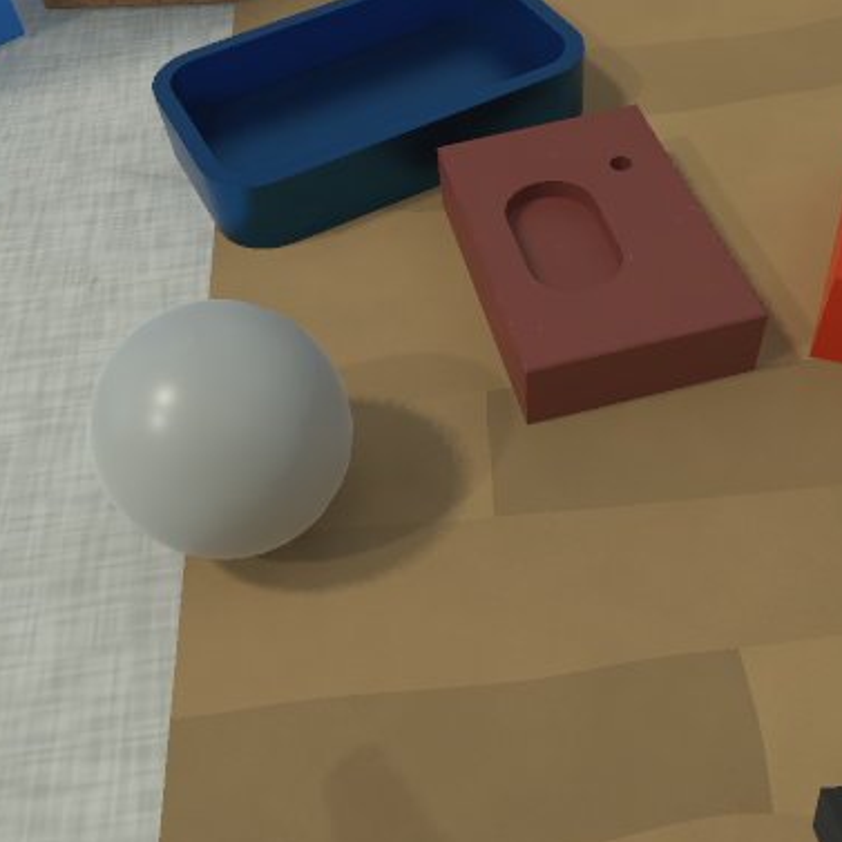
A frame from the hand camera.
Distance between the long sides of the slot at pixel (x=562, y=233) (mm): 19
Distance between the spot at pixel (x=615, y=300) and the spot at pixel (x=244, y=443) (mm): 78
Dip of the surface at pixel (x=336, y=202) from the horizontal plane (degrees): 90
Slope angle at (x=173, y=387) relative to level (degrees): 23
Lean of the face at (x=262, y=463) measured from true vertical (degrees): 27
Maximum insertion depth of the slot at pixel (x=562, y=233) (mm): 4
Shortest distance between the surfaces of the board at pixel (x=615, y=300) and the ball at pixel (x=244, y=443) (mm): 32
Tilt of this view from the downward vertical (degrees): 40
